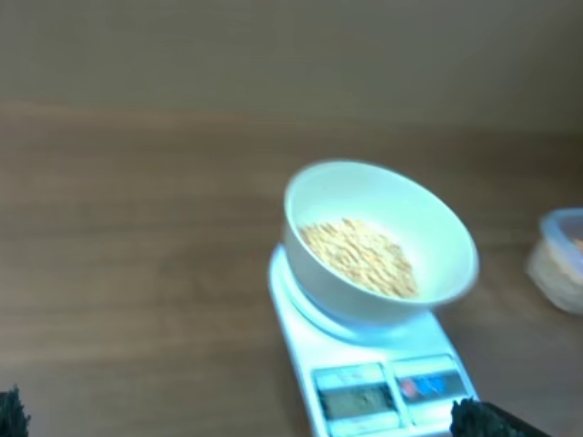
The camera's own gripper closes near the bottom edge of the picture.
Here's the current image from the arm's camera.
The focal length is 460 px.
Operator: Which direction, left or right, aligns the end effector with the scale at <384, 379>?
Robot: Right.
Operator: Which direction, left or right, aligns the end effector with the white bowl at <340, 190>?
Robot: Right.
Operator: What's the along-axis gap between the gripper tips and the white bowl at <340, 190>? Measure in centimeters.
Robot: 36.2 centimeters.
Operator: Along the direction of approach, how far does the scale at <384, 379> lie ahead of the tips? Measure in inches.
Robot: 8.9 inches.
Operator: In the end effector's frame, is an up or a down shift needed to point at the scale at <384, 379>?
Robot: Down.
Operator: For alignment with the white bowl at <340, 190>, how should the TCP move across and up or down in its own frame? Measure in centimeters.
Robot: Right by 8.6 centimeters; down by 6.7 centimeters.
